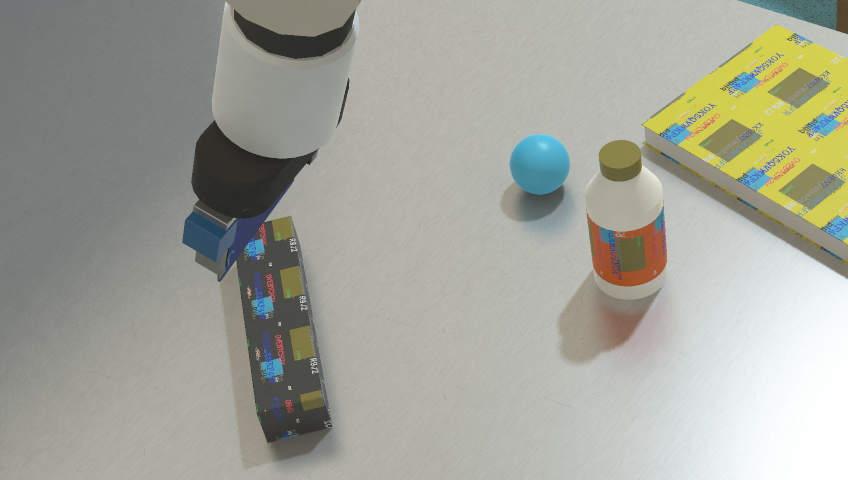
As the crow flies, the bottle seen at <626, 224> to the box seen at <281, 334> is 0.9 ft.
The box seen at <281, 334> has a depth from the camera of 3.9 ft.
Going straight from the ball seen at <539, 164> to point <461, 478> covers 0.9 ft.
Of the two, the bottle seen at <626, 224> and point <209, 84>, the farther is point <209, 84>.
